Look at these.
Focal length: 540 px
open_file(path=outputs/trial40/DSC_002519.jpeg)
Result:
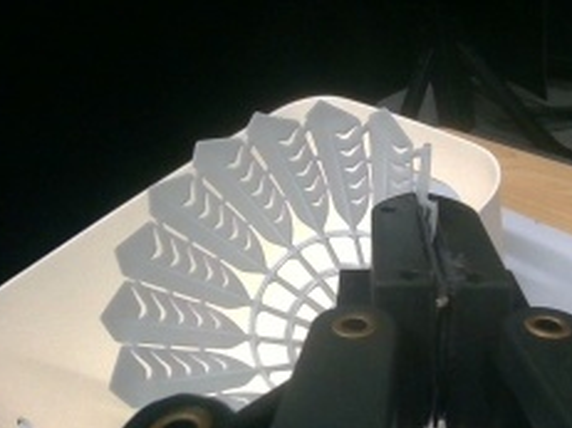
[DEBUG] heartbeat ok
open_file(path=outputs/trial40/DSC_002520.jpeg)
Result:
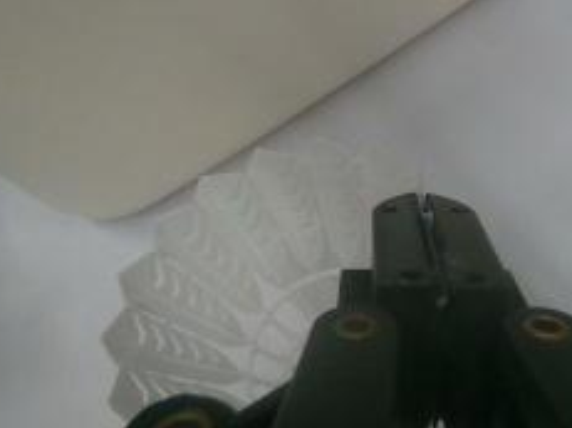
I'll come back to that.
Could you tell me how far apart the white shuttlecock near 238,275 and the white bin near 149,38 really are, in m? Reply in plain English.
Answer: About 0.07 metres apart.
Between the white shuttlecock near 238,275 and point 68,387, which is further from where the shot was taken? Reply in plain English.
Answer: Farther: point 68,387
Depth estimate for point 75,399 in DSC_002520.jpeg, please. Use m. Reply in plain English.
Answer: Close to 0.20 metres.
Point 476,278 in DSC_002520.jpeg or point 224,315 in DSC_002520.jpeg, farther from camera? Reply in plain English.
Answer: The more distant is point 224,315 in DSC_002520.jpeg.
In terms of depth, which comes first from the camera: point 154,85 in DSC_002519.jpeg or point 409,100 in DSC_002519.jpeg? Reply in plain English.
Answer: Point 154,85 in DSC_002519.jpeg.
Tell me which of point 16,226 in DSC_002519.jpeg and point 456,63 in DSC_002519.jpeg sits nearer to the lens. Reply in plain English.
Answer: Point 16,226 in DSC_002519.jpeg is the nearer one.
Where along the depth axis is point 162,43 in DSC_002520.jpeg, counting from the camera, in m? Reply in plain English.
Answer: Depth: 0.15 metres.
